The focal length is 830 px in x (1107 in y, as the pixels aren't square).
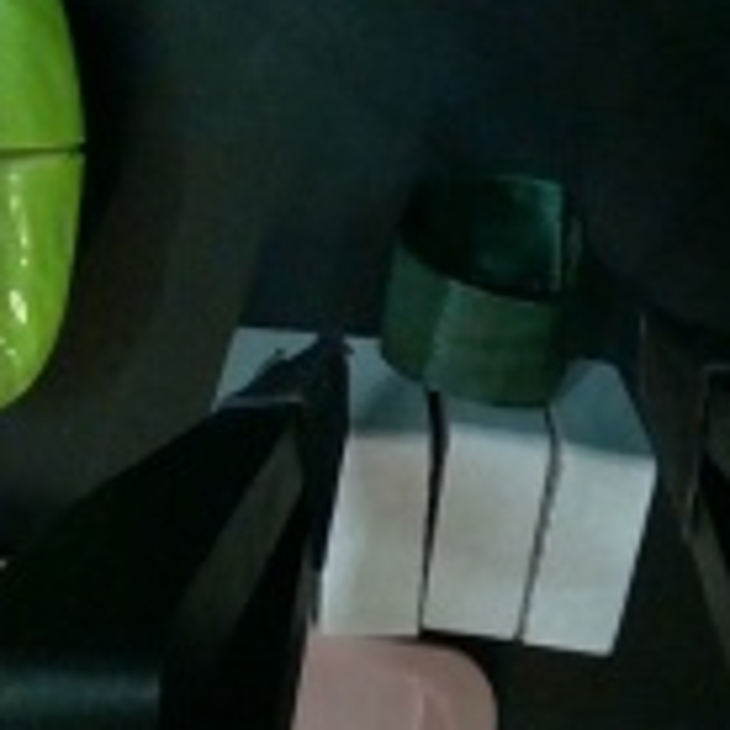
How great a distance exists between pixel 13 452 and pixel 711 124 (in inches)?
6.97

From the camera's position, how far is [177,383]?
206mm

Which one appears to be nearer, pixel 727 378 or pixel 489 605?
pixel 727 378

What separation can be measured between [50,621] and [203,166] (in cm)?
12.4

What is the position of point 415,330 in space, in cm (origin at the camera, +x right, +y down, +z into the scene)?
(1.0, -0.5, 17.0)

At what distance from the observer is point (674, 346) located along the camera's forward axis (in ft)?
0.41

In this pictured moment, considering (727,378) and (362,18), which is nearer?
(727,378)

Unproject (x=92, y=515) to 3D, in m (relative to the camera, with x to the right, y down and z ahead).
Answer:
(-0.029, 0.012, 0.093)

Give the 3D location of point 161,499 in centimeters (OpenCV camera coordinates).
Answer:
(-2.2, 1.1, 9.5)

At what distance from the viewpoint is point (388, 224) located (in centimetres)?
19.4

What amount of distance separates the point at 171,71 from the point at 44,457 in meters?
0.08

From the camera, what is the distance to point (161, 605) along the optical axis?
0.08 m

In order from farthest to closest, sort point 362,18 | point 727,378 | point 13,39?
point 362,18, point 13,39, point 727,378

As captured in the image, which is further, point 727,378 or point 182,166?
point 182,166

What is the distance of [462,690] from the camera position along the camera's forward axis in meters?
0.23

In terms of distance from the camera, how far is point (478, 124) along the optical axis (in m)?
0.19

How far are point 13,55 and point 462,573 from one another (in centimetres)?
11.4

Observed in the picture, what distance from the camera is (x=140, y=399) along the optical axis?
207 mm

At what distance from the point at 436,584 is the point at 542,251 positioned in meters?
0.06

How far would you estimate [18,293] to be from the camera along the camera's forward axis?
16.5cm

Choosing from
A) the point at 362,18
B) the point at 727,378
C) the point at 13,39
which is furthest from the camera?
the point at 362,18

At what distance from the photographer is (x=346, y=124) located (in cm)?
18.7

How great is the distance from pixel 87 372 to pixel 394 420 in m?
0.08
